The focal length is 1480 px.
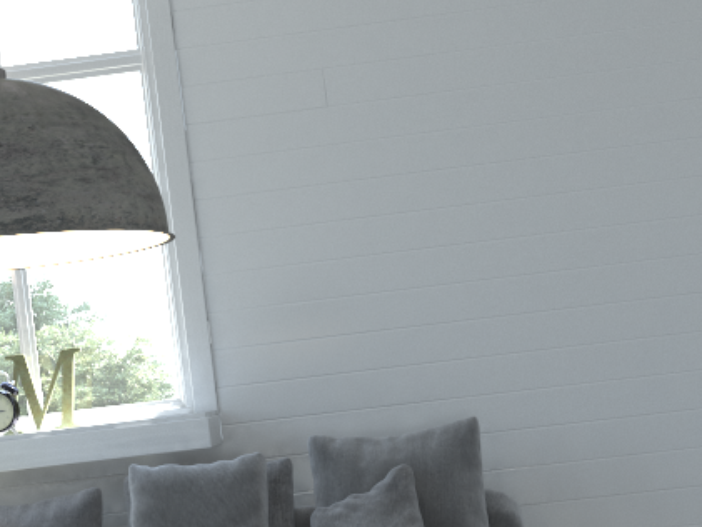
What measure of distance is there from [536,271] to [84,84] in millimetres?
1937

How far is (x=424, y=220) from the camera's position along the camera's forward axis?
5.80 metres

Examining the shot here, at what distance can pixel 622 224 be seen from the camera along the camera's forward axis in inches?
227

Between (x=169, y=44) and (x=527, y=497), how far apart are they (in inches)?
88.8

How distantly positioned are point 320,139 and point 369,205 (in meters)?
0.32

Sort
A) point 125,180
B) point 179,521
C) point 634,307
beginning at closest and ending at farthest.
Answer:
1. point 125,180
2. point 179,521
3. point 634,307

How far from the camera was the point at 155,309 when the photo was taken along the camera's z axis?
19.3 feet

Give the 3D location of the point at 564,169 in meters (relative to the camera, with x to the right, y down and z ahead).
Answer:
(0.82, -0.36, 5.78)

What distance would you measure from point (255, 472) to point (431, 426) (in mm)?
845

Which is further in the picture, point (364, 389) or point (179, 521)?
point (364, 389)

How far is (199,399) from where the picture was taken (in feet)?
19.0

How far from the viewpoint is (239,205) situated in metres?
5.83

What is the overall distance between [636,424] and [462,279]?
88 centimetres

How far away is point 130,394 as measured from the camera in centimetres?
588

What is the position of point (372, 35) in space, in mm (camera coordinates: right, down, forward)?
(84, -876, 5856)

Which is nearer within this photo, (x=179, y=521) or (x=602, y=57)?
(x=179, y=521)

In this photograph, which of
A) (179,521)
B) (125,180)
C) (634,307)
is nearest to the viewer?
(125,180)

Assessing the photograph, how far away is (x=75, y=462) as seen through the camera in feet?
18.1

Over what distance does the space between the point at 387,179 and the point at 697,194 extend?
1.19 metres

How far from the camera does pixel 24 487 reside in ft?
19.0

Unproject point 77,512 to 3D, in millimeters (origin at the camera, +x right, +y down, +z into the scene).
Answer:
(-1003, 912, 5351)

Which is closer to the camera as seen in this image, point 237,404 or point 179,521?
point 179,521

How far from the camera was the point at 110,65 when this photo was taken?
5.95 meters
